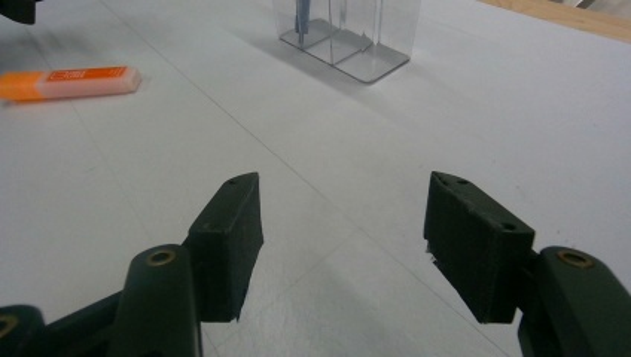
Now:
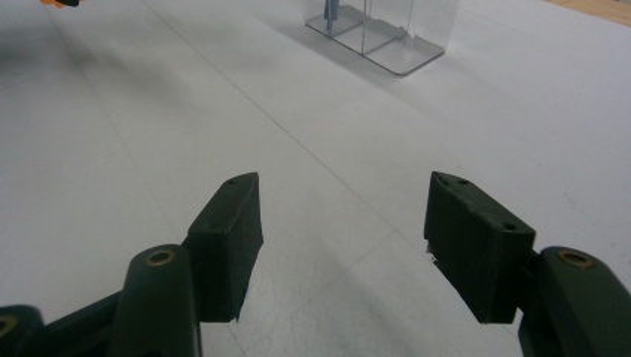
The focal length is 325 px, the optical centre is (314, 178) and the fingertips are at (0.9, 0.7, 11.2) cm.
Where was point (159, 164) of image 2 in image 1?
[138, 176]
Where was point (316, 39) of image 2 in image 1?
[289, 52]
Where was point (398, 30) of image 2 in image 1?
[363, 39]
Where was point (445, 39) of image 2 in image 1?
[409, 47]
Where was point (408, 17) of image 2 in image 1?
[373, 26]
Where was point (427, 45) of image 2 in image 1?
[392, 53]
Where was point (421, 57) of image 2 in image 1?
[388, 65]
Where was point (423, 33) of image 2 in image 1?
[387, 41]
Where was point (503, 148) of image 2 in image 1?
[463, 147]
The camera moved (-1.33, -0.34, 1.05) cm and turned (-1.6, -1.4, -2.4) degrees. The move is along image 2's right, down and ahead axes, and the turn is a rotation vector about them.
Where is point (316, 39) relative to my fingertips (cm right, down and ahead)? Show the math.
Same point in image 1: (289, 52)
Lens distortion: small
With the camera's turn undone = (289, 52) rotated by (1.6, 1.4, 2.4) degrees = (302, 41)
Disparity in x = 302 - 316 = -14 px
Pixels from centre = 302 - 314 = -12 px
Depth = (focal length * move right - pixels from centre * move ahead) / disparity = (325 * (-1.33) - (-12) * 1.05) / (-14) = (-432.25 - (-12.6)) / (-14) = -419.65 / (-14) = 30.0 cm
Right of the camera = (x - centre x) * depth / focal length = (316 - 314) * 30.0 / 325 = 0.2 cm
Down from the camera = (y - centre y) * depth / focal length = (39 - 178) * 30.0 / 325 = -12.8 cm
From the fingertips = (right, down, depth) - fingertips = (0.2, -12.8, 30.0) - (0.9, 0.7, 11.2) = (-0.7, -13.5, 18.8) cm
Between the fingers? no
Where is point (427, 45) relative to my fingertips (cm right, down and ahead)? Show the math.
Same point in image 1: (392, 53)
Lens distortion: small, but the point shifts too little to triangulate reliably
Estimated depth: about 24.5 cm
Right of the camera = (x - centre x) * depth / focal length = (427 - 314) * 24.5 / 325 = 8.5 cm
Down from the camera = (y - centre y) * depth / focal length = (45 - 178) * 24.5 / 325 = -10.0 cm
From the fingertips = (right, down, depth) - fingertips = (8.5, -10.0, 24.5) - (0.9, 0.7, 11.2) = (7.6, -10.7, 13.3) cm
Between the fingers? no
